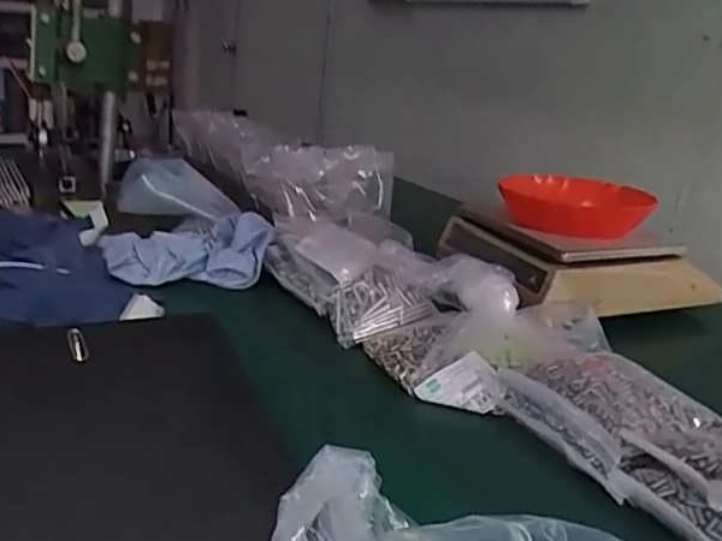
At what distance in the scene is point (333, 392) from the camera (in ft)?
2.40

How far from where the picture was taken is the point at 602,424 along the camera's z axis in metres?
0.58

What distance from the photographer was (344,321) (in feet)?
2.70

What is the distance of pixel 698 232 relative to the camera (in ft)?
6.98

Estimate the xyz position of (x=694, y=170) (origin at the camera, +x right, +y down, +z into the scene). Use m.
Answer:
(0.991, -0.299, 2.050)

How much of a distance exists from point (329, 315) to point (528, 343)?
0.24 meters

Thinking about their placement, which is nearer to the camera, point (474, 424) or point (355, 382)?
point (474, 424)

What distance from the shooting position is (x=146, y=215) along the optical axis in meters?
1.10

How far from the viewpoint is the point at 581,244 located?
0.88m

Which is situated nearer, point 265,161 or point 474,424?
point 474,424

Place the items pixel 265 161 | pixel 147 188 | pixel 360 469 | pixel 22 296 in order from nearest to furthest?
pixel 360 469 → pixel 22 296 → pixel 147 188 → pixel 265 161

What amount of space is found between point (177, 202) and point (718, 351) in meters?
0.85

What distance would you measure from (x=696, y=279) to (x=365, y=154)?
1.778ft

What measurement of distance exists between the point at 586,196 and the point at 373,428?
0.59 metres

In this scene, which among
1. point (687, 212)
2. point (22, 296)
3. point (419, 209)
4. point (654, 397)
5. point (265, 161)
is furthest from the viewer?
point (687, 212)

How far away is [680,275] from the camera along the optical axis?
960mm

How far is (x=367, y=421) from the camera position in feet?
2.33

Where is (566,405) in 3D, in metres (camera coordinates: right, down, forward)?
(0.185, 0.122, 0.618)

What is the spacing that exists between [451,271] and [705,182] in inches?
60.58

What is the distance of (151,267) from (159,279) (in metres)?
0.04

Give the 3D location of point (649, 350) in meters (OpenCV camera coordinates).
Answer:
(0.403, 0.112, 0.964)

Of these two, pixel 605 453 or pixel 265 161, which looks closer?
pixel 605 453

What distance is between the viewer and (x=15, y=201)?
1.24 m
